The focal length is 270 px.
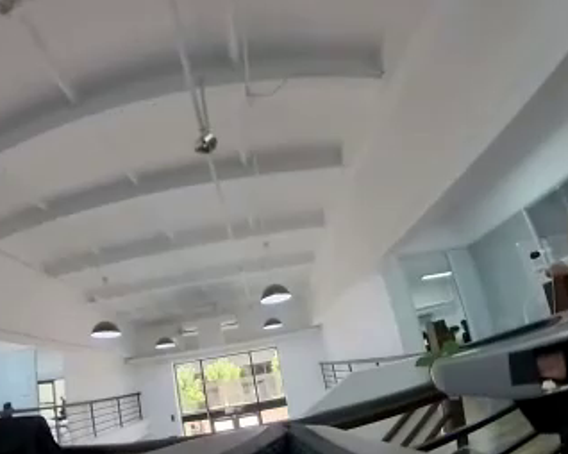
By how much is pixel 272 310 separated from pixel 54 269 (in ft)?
17.248

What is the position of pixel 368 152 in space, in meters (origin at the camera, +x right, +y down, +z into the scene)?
(1.045, -0.953, 3.377)

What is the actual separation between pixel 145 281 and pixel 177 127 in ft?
13.396

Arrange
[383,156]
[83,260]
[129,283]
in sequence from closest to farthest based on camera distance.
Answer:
[383,156]
[83,260]
[129,283]

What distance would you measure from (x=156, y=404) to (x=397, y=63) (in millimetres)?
8252

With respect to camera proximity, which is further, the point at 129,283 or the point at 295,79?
the point at 129,283

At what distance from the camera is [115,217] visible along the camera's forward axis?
4.021 metres

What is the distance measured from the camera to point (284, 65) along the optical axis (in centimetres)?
251.7

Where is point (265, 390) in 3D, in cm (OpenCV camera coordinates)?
(-49.9, 412.2, 598.8)

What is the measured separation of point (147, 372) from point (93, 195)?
16.730ft

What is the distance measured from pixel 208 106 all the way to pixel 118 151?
1.235m

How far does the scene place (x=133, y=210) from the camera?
157.48 inches

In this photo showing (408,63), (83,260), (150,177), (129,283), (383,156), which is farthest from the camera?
(129,283)

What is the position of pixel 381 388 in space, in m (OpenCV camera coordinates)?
(0.935, 1.479, 2.130)

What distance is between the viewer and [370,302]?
13.743 feet

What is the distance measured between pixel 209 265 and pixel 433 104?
5.225 m

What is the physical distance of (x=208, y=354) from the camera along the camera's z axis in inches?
248.27

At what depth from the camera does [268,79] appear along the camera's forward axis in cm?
245.7

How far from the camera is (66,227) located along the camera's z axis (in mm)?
3854

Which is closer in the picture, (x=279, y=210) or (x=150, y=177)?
(x=150, y=177)

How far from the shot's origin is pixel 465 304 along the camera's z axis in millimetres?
3734

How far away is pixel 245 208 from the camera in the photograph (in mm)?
4677

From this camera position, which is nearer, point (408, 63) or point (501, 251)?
point (408, 63)
